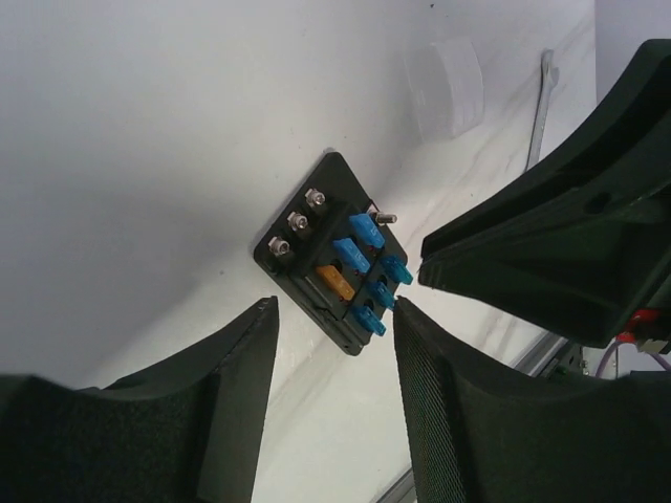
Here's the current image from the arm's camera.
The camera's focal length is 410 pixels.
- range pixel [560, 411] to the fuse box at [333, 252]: 14.6 cm
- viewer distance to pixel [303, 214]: 18.9 cm
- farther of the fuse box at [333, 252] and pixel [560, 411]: the fuse box at [333, 252]
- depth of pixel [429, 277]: 18.9 cm
